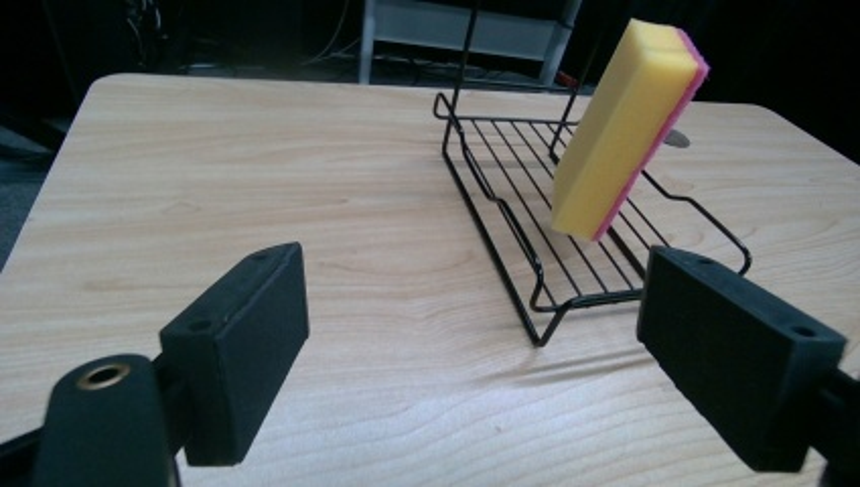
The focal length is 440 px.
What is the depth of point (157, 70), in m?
1.397
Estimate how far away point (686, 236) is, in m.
0.355
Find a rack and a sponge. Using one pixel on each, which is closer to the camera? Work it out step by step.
Rack: pixel (564, 274), depth ≈ 29.6 cm
Sponge: pixel (656, 74), depth ≈ 20.0 cm
Comparison: 20.0 < 29.6
Closer: sponge
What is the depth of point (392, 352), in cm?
23.0
